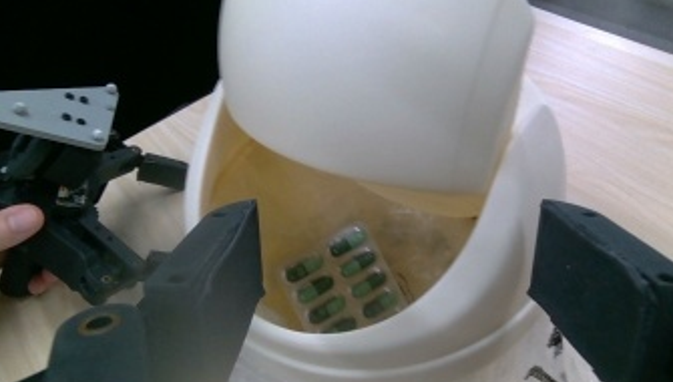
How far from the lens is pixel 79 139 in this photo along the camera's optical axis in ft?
0.800

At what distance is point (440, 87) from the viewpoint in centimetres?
9.4

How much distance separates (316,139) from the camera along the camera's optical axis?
0.110m

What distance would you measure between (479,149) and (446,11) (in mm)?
31

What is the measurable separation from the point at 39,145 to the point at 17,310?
0.149m

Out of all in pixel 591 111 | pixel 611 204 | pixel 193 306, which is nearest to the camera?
pixel 193 306

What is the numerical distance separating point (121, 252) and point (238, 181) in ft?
0.403

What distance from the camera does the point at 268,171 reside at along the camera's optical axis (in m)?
0.207

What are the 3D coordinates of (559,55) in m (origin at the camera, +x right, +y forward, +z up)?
(0.215, 0.412, 0.131)

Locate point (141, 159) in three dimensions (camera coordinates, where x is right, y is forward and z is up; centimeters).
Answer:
(-15.2, 35.0, 2.4)

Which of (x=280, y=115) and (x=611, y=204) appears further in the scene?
(x=611, y=204)

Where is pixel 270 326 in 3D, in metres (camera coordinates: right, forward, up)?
(-0.018, 0.122, -0.038)

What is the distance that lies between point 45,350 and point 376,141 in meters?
0.303

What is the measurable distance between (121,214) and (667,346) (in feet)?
1.247

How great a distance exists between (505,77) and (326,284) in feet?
0.531

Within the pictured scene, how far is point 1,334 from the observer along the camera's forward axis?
0.311 meters

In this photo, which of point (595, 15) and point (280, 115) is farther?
point (595, 15)

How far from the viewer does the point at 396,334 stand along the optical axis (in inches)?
4.32

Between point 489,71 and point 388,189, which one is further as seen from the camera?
point 388,189

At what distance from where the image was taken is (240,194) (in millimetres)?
196

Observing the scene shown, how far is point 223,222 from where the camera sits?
0.287 feet

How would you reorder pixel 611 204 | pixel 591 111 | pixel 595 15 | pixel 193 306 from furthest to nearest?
pixel 595 15, pixel 591 111, pixel 611 204, pixel 193 306

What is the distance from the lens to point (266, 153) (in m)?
0.204
